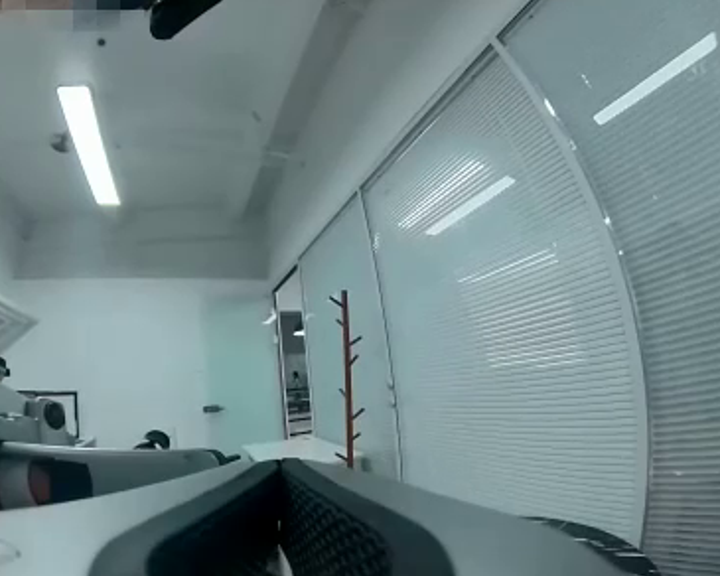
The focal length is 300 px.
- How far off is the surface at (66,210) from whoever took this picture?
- 99.2 inches.
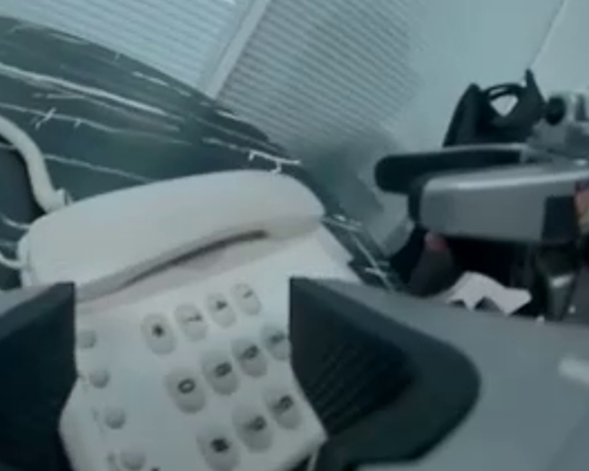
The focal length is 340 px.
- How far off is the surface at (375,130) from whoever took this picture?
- 43.6 inches.
